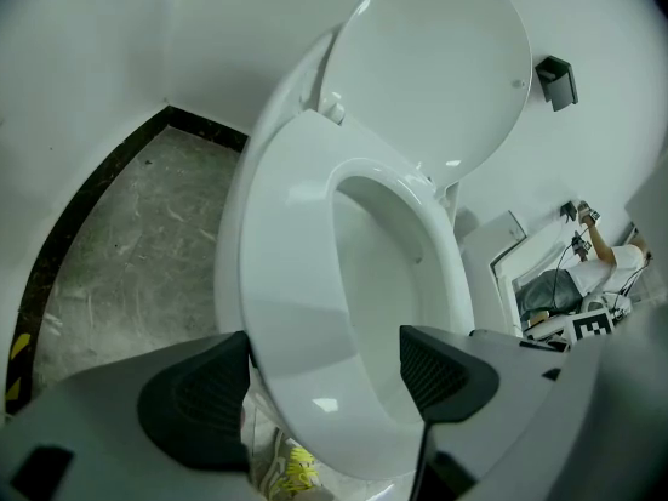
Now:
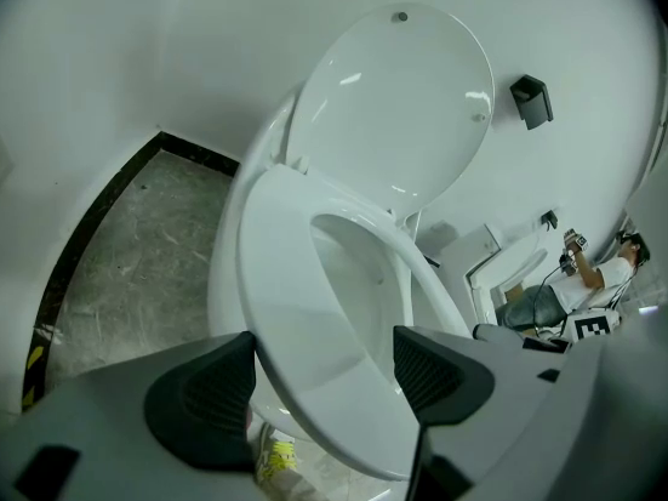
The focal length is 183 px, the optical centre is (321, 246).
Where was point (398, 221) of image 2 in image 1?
[437, 191]
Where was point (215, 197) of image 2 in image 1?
[224, 173]
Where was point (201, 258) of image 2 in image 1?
[209, 237]
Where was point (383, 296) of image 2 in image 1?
[422, 277]
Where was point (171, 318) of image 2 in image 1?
[173, 303]
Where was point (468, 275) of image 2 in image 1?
[492, 265]
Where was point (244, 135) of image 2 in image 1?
[256, 105]
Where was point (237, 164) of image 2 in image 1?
[248, 137]
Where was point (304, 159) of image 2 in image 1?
[339, 107]
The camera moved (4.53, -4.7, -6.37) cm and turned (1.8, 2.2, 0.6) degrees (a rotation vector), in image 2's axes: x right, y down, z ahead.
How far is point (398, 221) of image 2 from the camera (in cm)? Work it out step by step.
Same point in image 1: (437, 191)
Lens distortion: too large to triangulate
Depth by eye ~ 42.7 cm
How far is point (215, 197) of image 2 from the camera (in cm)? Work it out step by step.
Same point in image 1: (224, 173)
Lens distortion: too large to triangulate
Depth by eye ~ 66.5 cm
